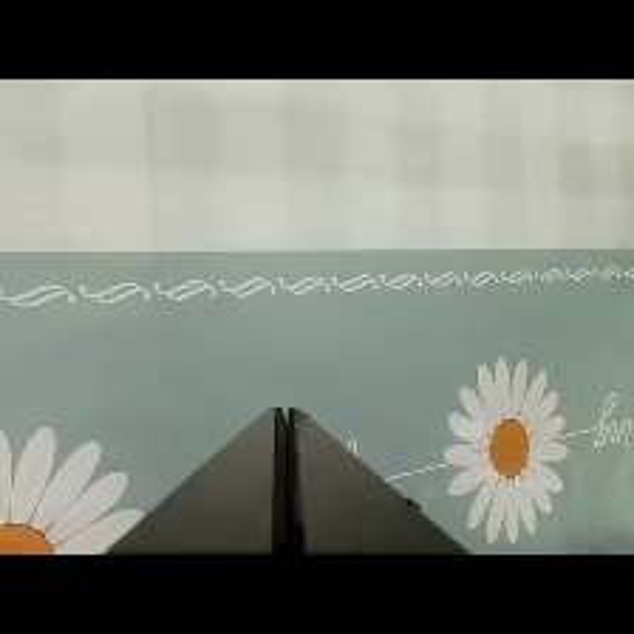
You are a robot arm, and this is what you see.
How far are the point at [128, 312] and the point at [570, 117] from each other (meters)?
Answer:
0.368 m
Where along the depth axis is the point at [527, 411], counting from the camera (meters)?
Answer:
0.460 m
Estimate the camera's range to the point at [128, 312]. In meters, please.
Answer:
0.313 m
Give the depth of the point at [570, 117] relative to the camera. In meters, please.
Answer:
0.501 m
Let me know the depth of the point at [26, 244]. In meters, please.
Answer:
0.291 m
